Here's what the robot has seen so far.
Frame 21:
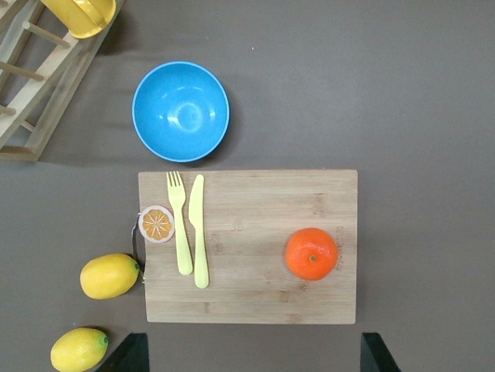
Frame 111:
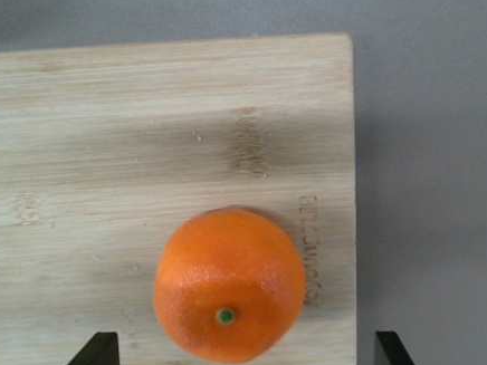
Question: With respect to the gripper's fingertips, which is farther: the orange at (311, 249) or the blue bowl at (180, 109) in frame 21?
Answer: The blue bowl

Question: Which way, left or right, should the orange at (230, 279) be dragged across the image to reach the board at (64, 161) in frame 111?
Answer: Left

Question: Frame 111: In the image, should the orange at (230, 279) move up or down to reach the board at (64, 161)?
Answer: Up

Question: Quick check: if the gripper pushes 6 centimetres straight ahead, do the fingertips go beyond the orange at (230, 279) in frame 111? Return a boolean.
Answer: True

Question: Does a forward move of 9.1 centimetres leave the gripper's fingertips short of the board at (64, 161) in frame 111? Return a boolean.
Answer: False

